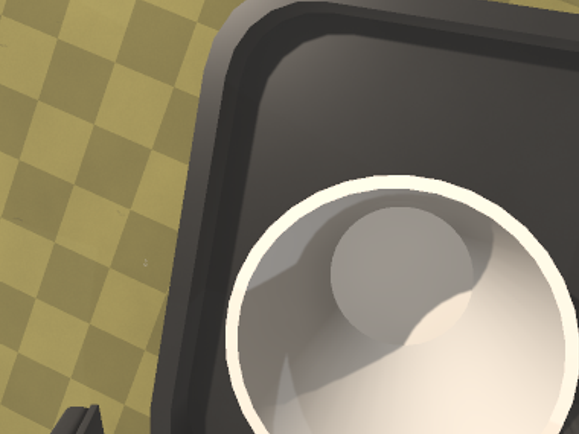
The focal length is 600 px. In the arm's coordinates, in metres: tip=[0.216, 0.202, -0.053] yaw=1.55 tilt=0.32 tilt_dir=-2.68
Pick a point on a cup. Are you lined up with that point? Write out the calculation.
Cup: pixel (403, 343)
Spot straight below the gripper: (343, 358)
Offset right in the picture ≈ 0.019 m
Offset up in the picture ≈ -0.003 m
Picture right, in the arm's axes = (cos(yaw), sin(yaw)) = (cos(1.55), sin(1.55)) = (0.021, 1.000)
Picture up, in the arm's axes = (-sin(yaw), cos(yaw)) = (-1.000, 0.021)
Move = offset right · picture right + offset up · picture up = 0.019 · (0.021, 1.000) + (-0.003) · (-1.000, 0.021) = (0.003, 0.019) m
Goal = tip + move = (0.216, 0.202) + (0.003, 0.019) = (0.219, 0.221) m
Distance to move = √(0.003² + 0.019²) = 0.019 m
Lined up (within 0.02 m)? 0.019 < 0.02, so yes
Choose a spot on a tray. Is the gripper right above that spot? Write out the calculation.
Tray: pixel (467, 119)
Spot straight below the gripper: (343, 358)
Offset right in the picture ≈ 0.040 m
Offset up in the picture ≈ 0.076 m
Picture right, in the arm's axes = (cos(yaw), sin(yaw)) = (cos(1.55), sin(1.55)) = (0.021, 1.000)
Picture up, in the arm's axes = (-sin(yaw), cos(yaw)) = (-1.000, 0.021)
Move = offset right · picture right + offset up · picture up = 0.040 · (0.021, 1.000) + 0.076 · (-1.000, 0.021) = (-0.075, 0.042) m
Goal = tip + move = (0.216, 0.202) + (-0.075, 0.042) = (0.141, 0.244) m
Distance to move = √((-0.075)² + 0.042²) = 0.086 m
Lined up (within 0.02 m)? 0.086 ≥ 0.02, so no
